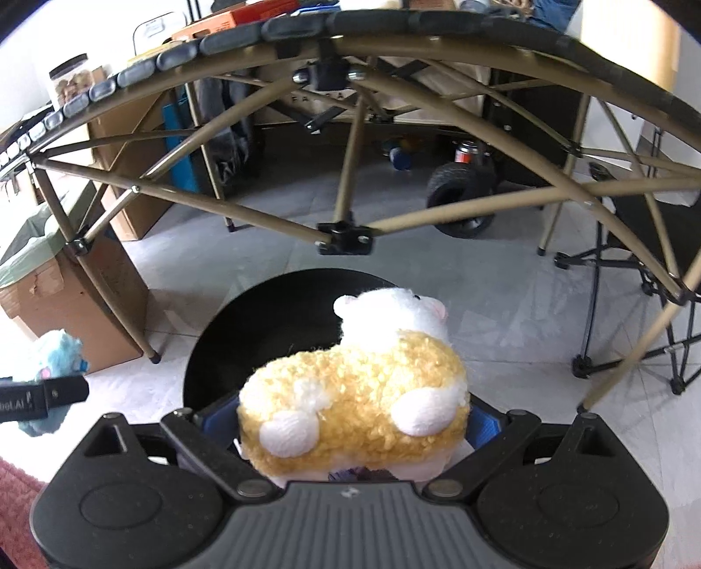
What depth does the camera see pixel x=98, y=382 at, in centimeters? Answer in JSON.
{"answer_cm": 54.4}
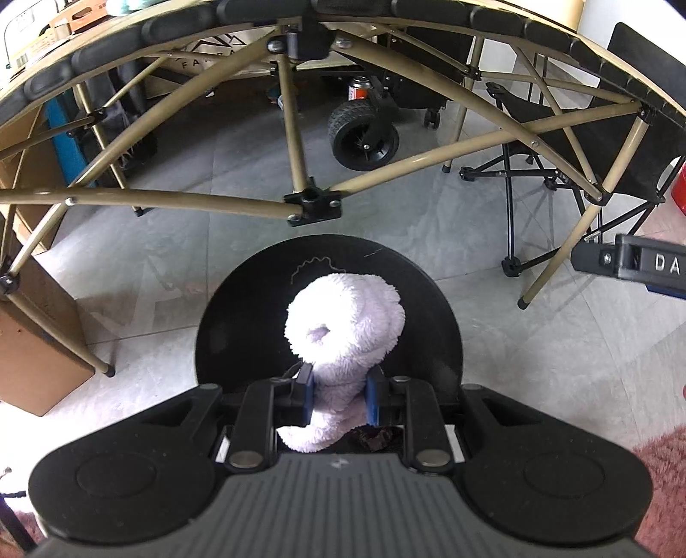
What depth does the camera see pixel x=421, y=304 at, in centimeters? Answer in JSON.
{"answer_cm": 29.6}
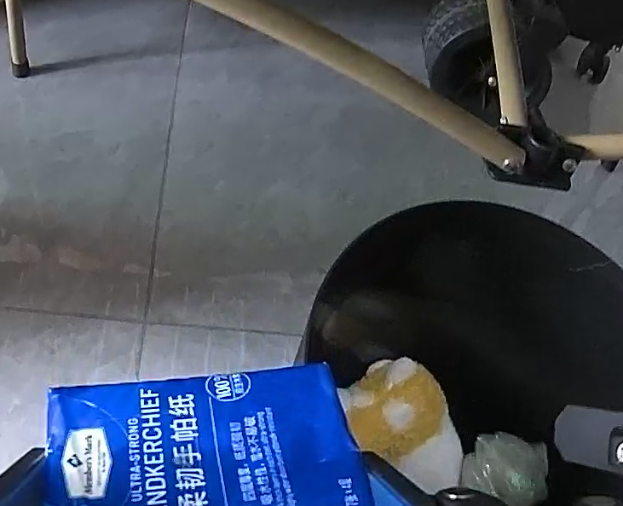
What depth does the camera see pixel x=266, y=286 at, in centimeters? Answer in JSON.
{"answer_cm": 60.8}
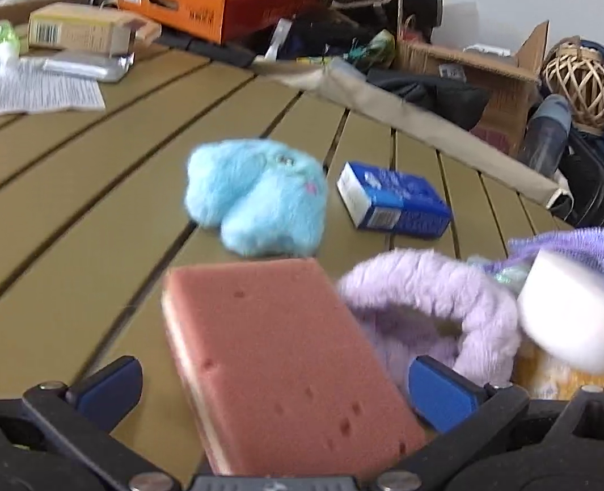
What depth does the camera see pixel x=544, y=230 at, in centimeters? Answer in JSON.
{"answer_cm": 43.8}
